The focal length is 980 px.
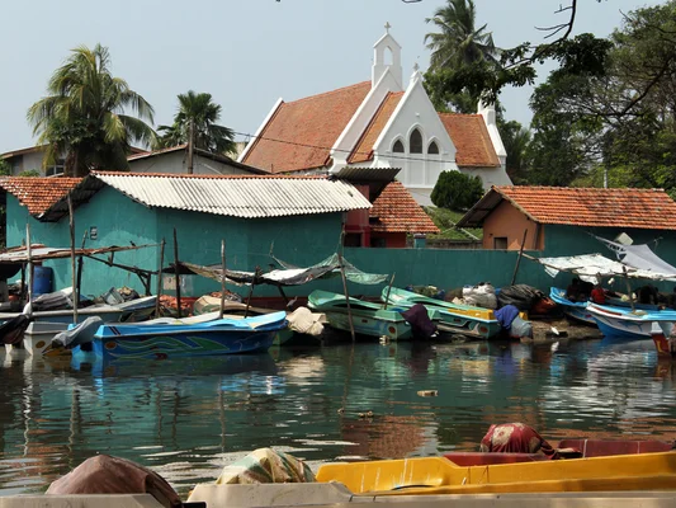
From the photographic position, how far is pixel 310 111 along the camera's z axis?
5066 cm

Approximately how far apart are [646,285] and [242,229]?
1286 cm

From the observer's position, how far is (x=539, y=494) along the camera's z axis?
6589 mm

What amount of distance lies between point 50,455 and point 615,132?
37.2 metres

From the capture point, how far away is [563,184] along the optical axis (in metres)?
51.2

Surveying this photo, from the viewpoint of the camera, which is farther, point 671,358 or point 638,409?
point 671,358

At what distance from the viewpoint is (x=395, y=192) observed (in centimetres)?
3425

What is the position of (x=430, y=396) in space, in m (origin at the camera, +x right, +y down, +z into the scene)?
(1.51, 2.33, 15.96)

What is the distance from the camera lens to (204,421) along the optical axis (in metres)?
13.6

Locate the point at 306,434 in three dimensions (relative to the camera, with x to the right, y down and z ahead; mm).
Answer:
(-404, 2304, 12485)

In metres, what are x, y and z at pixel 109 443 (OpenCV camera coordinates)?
(-2.78, 2.31, 11.93)

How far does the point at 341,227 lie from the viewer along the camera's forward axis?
28953 millimetres

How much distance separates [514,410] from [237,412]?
4.10m

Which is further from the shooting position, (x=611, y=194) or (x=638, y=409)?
(x=611, y=194)

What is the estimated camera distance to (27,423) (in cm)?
1346

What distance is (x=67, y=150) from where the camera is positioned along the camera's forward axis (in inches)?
1534

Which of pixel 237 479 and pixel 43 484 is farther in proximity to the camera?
pixel 43 484

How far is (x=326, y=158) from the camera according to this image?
147 ft

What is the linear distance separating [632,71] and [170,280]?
18919mm

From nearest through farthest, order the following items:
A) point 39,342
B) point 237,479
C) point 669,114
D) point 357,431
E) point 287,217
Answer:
point 237,479, point 357,431, point 39,342, point 287,217, point 669,114

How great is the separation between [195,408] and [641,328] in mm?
16095

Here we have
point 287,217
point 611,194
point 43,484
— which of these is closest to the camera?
point 43,484

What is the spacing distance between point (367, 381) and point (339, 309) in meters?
7.75
